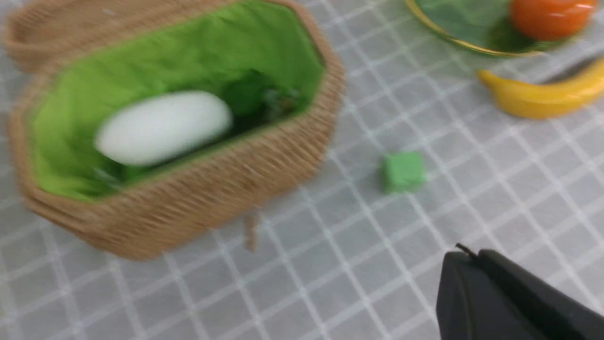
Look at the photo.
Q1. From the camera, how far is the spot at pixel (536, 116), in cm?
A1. ~47 cm.

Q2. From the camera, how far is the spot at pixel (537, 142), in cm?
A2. ~49 cm.

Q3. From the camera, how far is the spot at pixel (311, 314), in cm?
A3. ~41 cm.

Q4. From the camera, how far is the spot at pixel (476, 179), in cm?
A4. ~47 cm.

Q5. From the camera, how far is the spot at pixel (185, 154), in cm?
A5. ~40 cm.

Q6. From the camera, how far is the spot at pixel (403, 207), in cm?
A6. ~46 cm.

